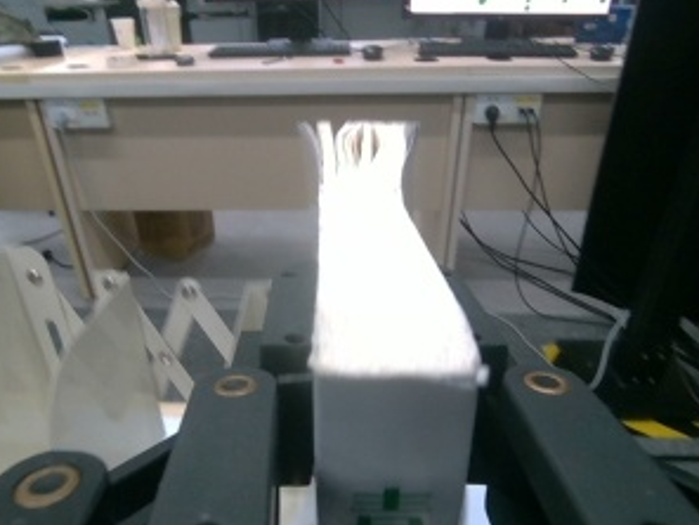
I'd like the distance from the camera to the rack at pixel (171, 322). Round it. Its depth is about 1 ft.
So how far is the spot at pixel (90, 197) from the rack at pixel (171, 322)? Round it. That's roughly 5 ft.
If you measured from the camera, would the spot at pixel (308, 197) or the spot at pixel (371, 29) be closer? Should be the spot at pixel (308, 197).
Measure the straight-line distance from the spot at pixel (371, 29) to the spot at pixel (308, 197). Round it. Close to 3 ft.
